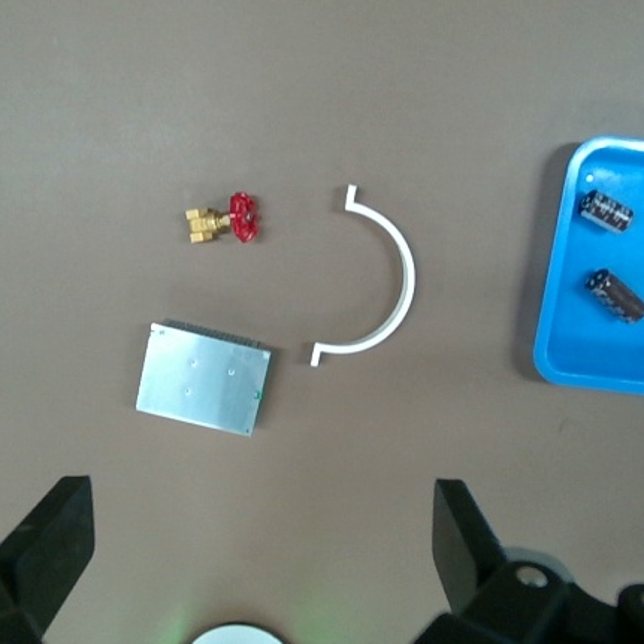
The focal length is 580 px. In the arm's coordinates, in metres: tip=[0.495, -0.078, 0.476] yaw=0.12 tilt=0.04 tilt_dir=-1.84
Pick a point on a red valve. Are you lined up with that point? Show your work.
Red valve: at (242, 214)
Where the gripper would land: (296, 294)
Gap right in the image ≈ -0.052 m
Gap up in the image ≈ 0.088 m
Image right, in the arm's axes = (cos(yaw), sin(yaw)) = (cos(0.12), sin(0.12)) = (0.993, 0.120)
Image up, in the arm's axes = (-sin(yaw), cos(yaw)) = (-0.120, 0.993)
Move = gap right × image right + gap up × image up = -0.052 × (0.993, 0.120) + 0.088 × (-0.120, 0.993) = (-0.062, 0.081) m
New position = tip + move = (0.495, -0.078) + (-0.062, 0.081) = (0.433, 0.003) m
Length of the move = √((-0.062)² + 0.081²) = 0.102 m
Lined up (within 0.02 m)? 0.102 ≥ 0.02, so no
